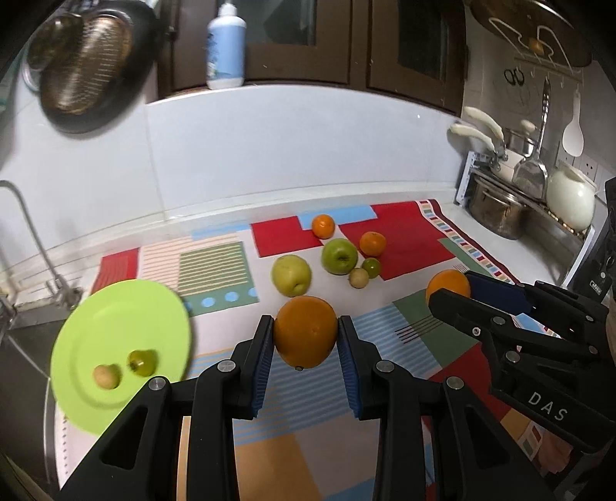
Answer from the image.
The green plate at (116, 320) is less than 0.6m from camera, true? Yes.
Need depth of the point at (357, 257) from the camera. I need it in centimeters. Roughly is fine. 31cm.
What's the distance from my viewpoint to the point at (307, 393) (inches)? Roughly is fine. 8in.
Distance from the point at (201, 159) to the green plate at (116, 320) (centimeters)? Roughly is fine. 27cm.
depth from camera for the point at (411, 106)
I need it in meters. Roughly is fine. 0.38m.
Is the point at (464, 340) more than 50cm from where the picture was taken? No.
